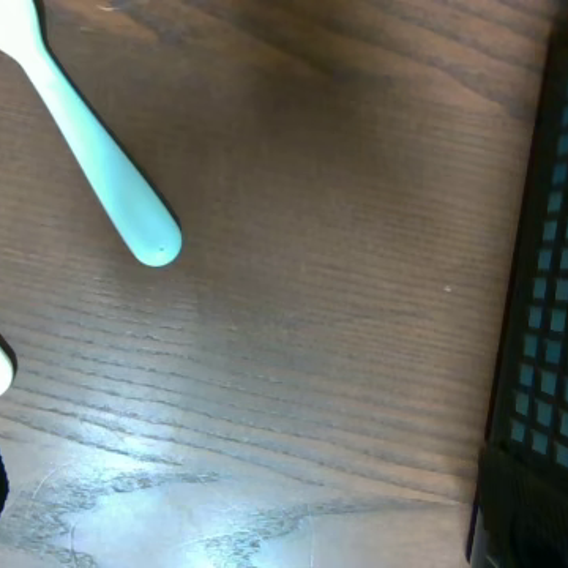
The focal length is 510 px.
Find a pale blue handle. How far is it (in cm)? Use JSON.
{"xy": [142, 220], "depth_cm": 21.7}
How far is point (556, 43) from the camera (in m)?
0.233
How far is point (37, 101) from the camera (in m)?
0.217
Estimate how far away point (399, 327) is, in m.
0.234
